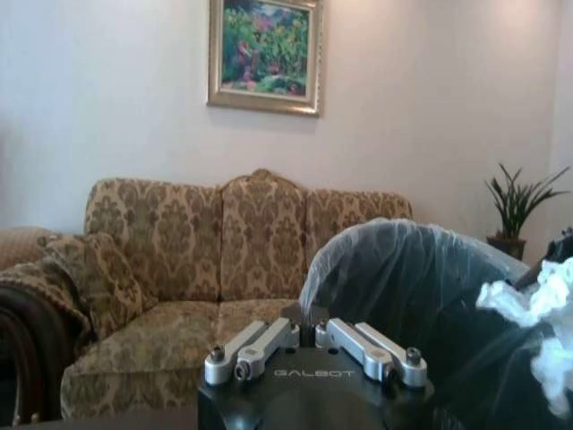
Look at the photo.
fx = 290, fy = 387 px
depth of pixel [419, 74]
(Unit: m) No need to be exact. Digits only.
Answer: 2.35
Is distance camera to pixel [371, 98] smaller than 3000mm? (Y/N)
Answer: Y.
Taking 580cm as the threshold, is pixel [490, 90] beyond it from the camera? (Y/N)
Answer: N.
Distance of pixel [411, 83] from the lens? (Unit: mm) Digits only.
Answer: 2336
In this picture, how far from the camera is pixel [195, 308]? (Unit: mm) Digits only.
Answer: 1537
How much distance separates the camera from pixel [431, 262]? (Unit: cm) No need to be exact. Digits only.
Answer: 29
